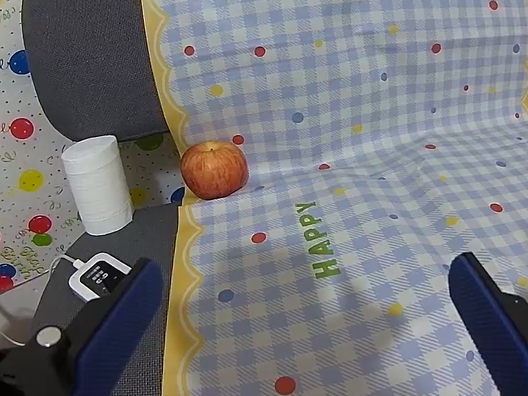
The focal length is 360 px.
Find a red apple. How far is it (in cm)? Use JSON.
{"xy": [213, 168], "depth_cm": 41.0}
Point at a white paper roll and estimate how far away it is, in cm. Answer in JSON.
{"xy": [94, 171], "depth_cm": 35.6}
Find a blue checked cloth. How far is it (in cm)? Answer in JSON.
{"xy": [362, 47], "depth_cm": 44.1}
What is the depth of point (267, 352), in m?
0.253
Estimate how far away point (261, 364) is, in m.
0.244
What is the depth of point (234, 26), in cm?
39.1
